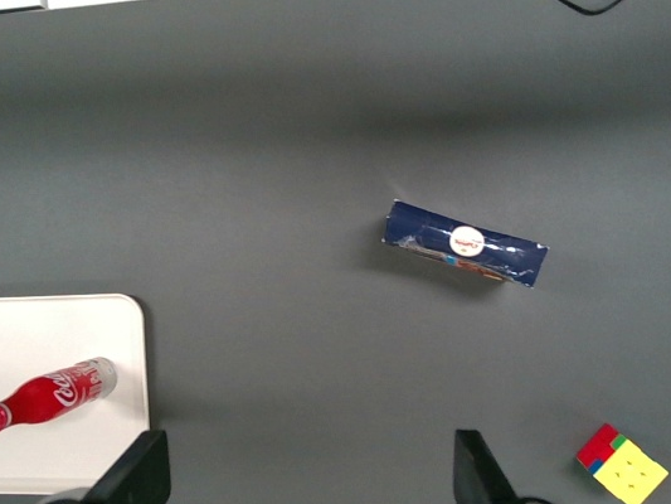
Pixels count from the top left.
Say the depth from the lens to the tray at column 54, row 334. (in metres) Maybe 0.65 metres.
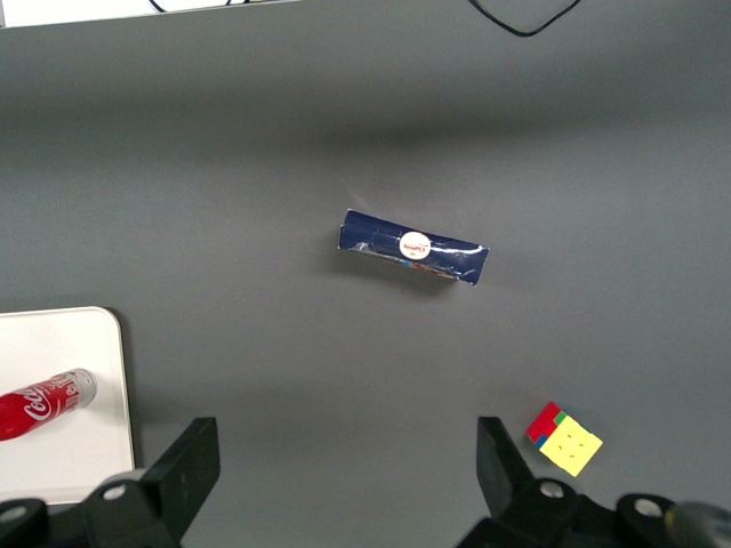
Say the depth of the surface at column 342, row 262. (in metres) Maybe 0.59 metres.
